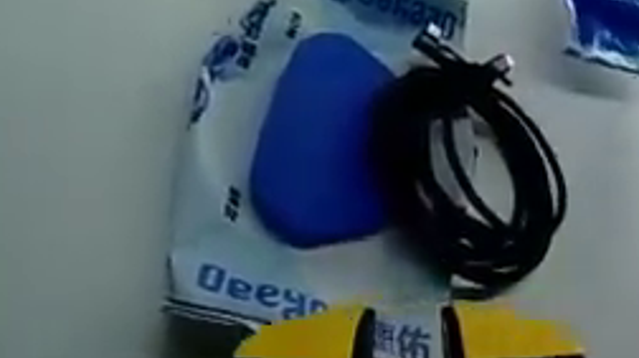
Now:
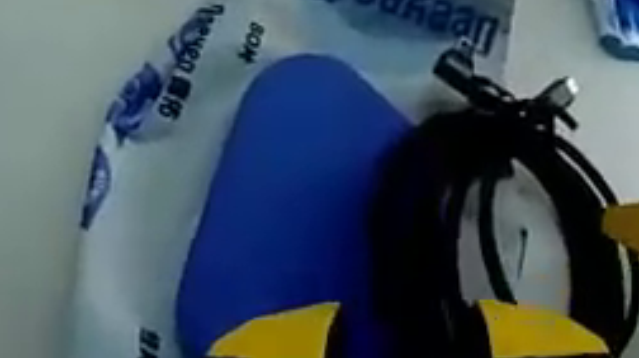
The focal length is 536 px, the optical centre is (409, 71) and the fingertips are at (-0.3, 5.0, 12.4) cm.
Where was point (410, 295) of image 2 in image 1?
[398, 177]
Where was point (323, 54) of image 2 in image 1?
[338, 33]
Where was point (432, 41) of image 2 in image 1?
[411, 27]
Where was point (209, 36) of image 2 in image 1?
[266, 19]
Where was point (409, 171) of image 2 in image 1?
[396, 103]
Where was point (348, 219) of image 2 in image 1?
[356, 135]
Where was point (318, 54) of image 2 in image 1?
[335, 33]
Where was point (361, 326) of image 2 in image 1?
[366, 199]
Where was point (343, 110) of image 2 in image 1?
[352, 67]
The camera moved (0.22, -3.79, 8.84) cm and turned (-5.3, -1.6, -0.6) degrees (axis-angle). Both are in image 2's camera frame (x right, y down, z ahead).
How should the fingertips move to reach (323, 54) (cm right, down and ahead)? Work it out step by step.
Same point in image 1: (338, 33)
Lens distortion: small
With the camera's turn undone = (338, 33) rotated by (5.3, 1.6, 0.6) degrees = (353, -18)
Parallax in y = -18 − 54 = -72 px
Pixels from centre = -18 − 71 = -89 px
Depth = (focal length × move down − pixels from centre × move ahead) / parallax = (536 × (-3.79) − (-89) × 8.84) / (-72) = (-2031.44 − (-786.76)) / (-72) = -1244.68 / (-72) = 17.3 cm
Right of the camera = (x − centre x) × depth / focal length = (323 − 409) × 17.3 / 536 = -2.8 cm
Down from the camera = (y − centre y) × depth / focal length = (54 − 71) × 17.3 / 536 = -0.5 cm
From the fingertips = (right, down, depth) − fingertips = (-2.8, -0.5, 17.3) − (-0.3, 5.0, 12.4) = (-2.5, -5.5, 4.9) cm
Between the fingers? no
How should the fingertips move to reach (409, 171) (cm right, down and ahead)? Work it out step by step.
Same point in image 1: (396, 103)
Lens distortion: small
With the camera's turn undone = (396, 103) rotated by (5.3, 1.6, 0.6) degrees = (411, 53)
Parallax in y = 53 − 171 = -118 px
Pixels from centre = 53 − 71 = -18 px
Depth = (focal length × move down − pixels from centre × move ahead) / parallax = (536 × (-3.79) − (-18) × 8.84) / (-118) = (-2031.44 − (-159.12)) / (-118) = -1872.32 / (-118) = 15.9 cm
Right of the camera = (x − centre x) × depth / focal length = (409 − 409) × 15.9 / 536 = 0.0 cm
Down from the camera = (y − centre y) × depth / focal length = (171 − 71) × 15.9 / 536 = 3.0 cm
From the fingertips = (right, down, depth) − fingertips = (0.0, 3.0, 15.9) − (-0.3, 5.0, 12.4) = (0.3, -2.0, 3.5) cm
Between the fingers? no
